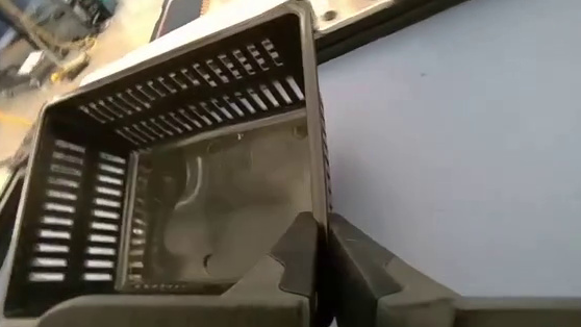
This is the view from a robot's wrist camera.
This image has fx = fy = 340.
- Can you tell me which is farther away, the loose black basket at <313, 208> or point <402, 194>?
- It would be point <402, 194>.
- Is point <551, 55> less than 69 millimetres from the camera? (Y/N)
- N
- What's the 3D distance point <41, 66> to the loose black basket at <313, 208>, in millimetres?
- approx 4472 millimetres
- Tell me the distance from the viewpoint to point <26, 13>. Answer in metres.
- Around 3.680 metres.
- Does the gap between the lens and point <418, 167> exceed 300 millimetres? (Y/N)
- N
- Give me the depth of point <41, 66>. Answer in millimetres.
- The camera is 3553 millimetres from point <41, 66>.
